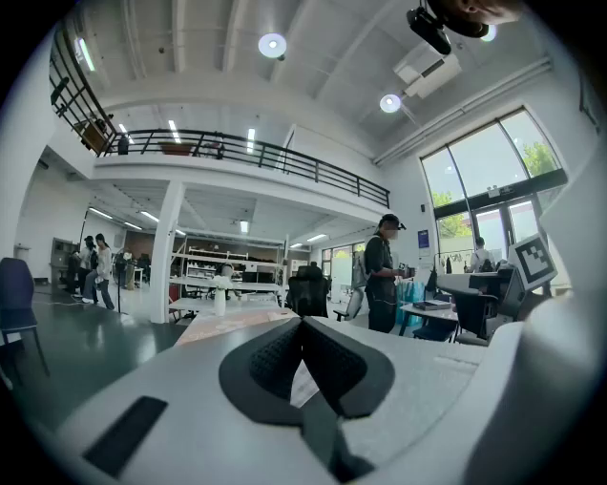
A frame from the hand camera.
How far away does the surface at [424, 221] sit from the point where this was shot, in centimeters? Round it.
311 cm

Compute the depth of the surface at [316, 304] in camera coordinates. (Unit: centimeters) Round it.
168 cm

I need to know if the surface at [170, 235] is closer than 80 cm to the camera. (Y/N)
N

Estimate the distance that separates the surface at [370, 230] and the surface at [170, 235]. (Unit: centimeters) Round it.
514 cm

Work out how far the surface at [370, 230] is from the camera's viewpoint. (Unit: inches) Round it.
179 in

